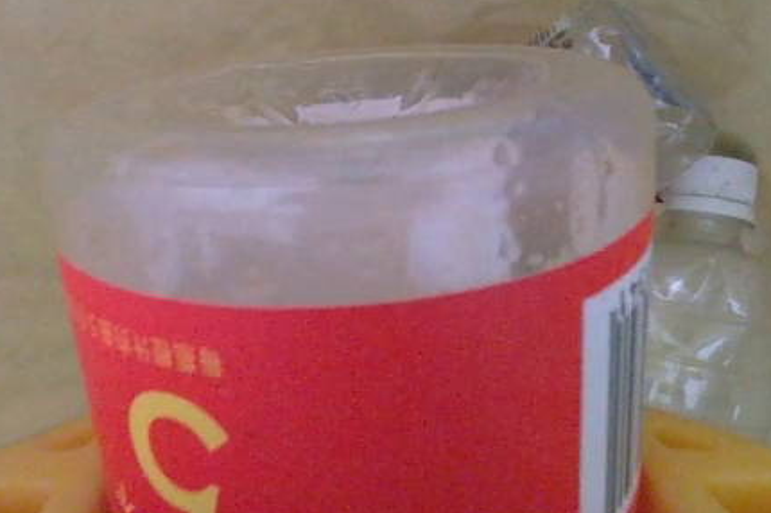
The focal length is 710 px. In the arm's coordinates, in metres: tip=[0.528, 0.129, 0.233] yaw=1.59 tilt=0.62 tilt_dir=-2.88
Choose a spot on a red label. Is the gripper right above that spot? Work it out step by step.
Red label: at (363, 373)
Going straight down, the gripper lands at: (381, 444)
Error right in the image ≈ 0.006 m (measured parallel to the ground, though from here the point appears left of the landing spot)
Error up in the image ≈ 0.015 m
Image right, in the arm's axes = (cos(yaw), sin(yaw)) = (cos(1.59), sin(1.59)) = (-0.019, 1.000)
Image up, in the arm's axes = (-sin(yaw), cos(yaw)) = (-1.000, -0.019)
Move = error right · image right + error up · image up = 0.006 · (-0.019, 1.000) + 0.015 · (-1.000, -0.019) = (-0.015, 0.006) m
New position = tip + move = (0.528, 0.129) + (-0.015, 0.006) = (0.513, 0.135) m
Length of the move = √((-0.015)² + 0.006²) = 0.016 m
Lined up (within 0.02 m)? 0.016 < 0.02, so yes
